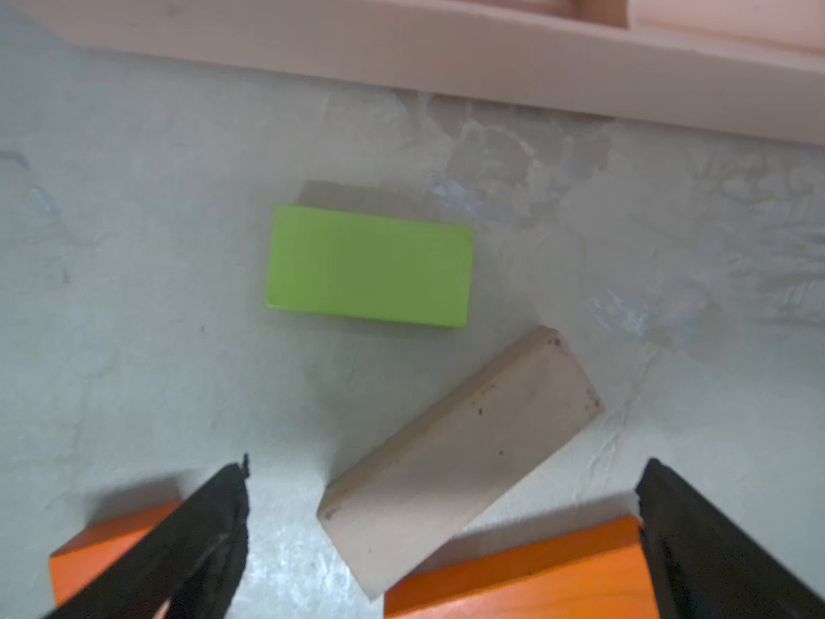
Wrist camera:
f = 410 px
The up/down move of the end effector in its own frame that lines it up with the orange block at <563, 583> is 53 millimetres down.
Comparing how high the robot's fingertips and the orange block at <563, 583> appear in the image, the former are higher.
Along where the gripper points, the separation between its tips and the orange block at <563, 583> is 11 millimetres.
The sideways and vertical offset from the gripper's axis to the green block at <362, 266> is 26 millimetres left and 34 millimetres up.
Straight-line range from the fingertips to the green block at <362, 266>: 63 millimetres.
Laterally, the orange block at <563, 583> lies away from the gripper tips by 36 millimetres right.
